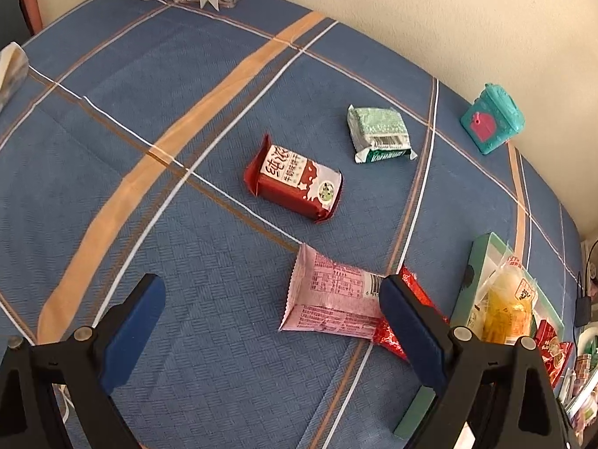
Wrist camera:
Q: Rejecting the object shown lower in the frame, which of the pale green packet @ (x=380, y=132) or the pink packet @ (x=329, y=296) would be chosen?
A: The pale green packet.
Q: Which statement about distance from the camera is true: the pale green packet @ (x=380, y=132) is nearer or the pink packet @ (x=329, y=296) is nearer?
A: The pink packet is nearer.
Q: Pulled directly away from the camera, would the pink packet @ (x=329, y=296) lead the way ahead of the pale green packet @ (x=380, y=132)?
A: No.
